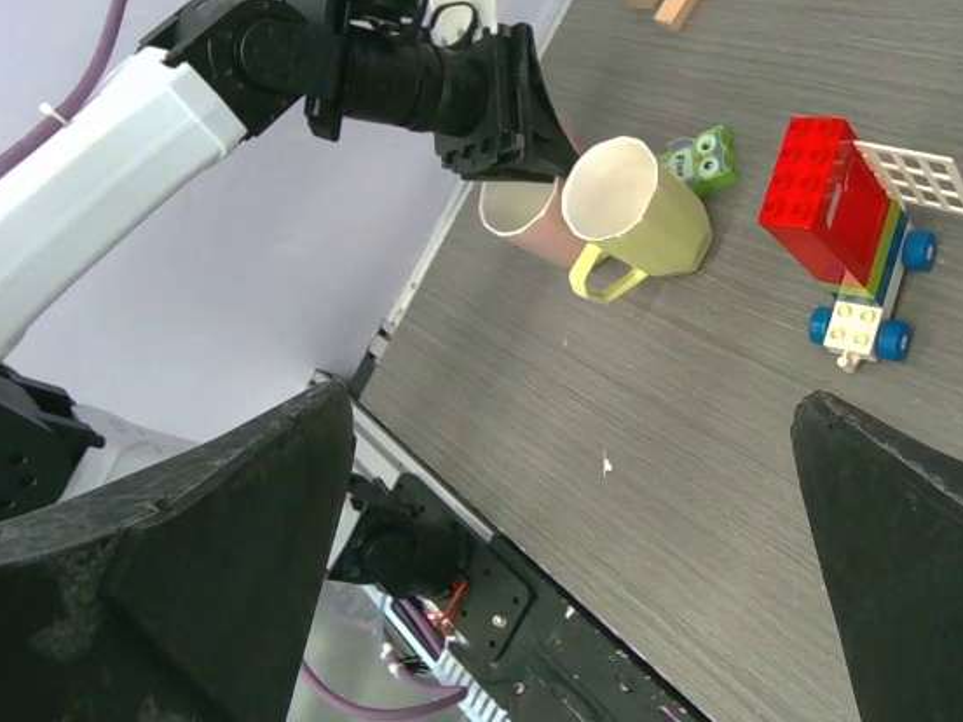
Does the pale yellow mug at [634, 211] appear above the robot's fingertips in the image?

Yes.

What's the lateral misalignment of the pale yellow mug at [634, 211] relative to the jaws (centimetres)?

4.0cm to the right to line up with the pale yellow mug at [634, 211].

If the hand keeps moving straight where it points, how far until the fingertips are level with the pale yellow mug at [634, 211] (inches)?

Close to 13.0in.

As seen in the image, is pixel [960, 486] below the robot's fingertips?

Yes.

